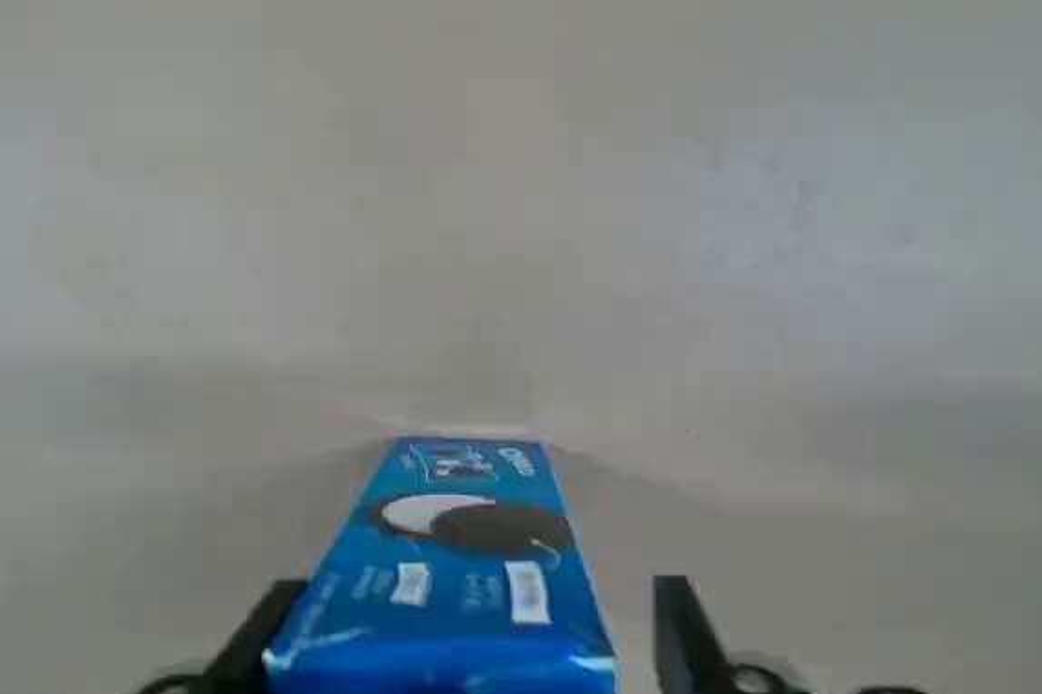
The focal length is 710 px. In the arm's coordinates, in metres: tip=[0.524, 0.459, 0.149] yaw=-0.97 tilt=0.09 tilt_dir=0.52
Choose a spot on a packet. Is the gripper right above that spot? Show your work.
Packet: pixel (454, 616)
Where the gripper would land: (488, 592)
Gap right in the image: about -0.005 m
Gap up in the image: about 0.001 m
Image right, in the arm's axes = (cos(yaw), sin(yaw)) = (cos(-0.97), sin(-0.97)) = (0.565, -0.825)
Image up, in the arm's axes = (-sin(yaw), cos(yaw)) = (0.825, 0.565)
Move = gap right * image right + gap up * image up = -0.005 * (0.565, -0.825) + 0.001 * (0.825, 0.565) = (-0.002, 0.005) m
Target = tip + move = (0.524, 0.459) + (-0.002, 0.005) = (0.522, 0.464) m
Length of the move = sqrt((-0.002)^2 + 0.005^2) = 0.005 m
Lined up (within 0.02 m)? 0.005 < 0.02, so yes
